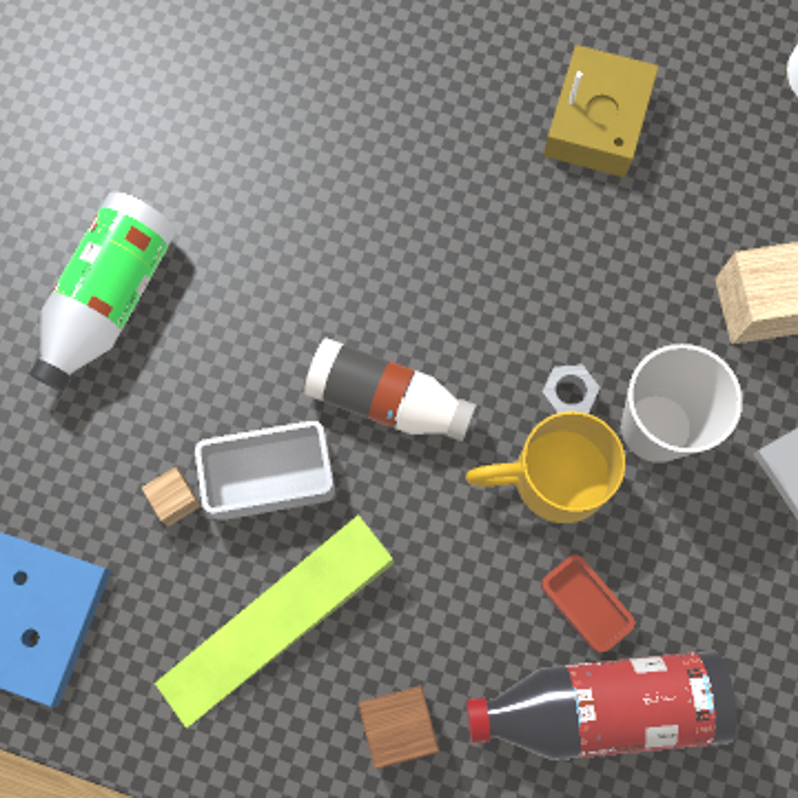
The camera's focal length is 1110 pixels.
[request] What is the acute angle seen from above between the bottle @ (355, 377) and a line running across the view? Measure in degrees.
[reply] 21
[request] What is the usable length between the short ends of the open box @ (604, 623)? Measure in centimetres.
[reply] 6
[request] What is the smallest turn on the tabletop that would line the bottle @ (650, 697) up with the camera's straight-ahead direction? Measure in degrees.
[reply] 85
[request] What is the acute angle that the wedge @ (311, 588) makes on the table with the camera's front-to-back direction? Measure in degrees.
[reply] 52
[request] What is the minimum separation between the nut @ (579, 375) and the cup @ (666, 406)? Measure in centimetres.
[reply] 2
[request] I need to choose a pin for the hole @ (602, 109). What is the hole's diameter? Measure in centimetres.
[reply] 3
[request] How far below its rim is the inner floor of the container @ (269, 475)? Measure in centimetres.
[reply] 3
